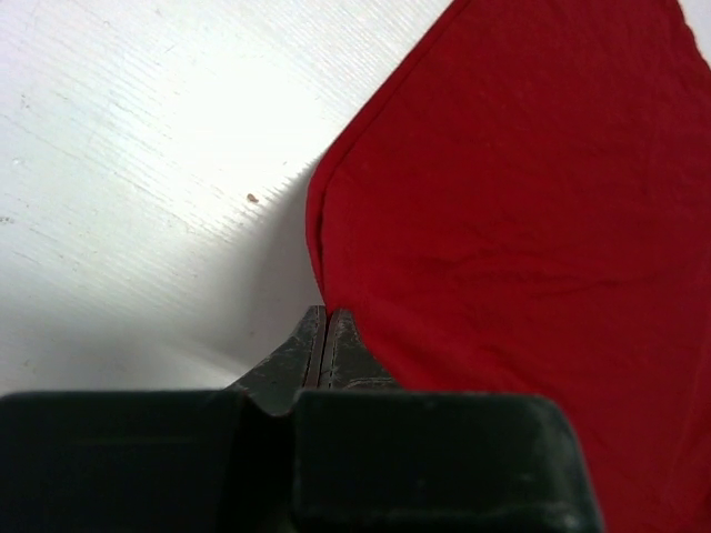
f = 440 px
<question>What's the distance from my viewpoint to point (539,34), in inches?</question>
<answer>13</answer>
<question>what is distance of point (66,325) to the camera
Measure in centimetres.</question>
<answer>22</answer>
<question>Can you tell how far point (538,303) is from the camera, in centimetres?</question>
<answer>35</answer>
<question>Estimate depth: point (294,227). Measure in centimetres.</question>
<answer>26</answer>
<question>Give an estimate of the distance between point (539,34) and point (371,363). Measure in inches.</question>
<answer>13</answer>
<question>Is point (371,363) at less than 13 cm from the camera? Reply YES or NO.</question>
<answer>YES.</answer>
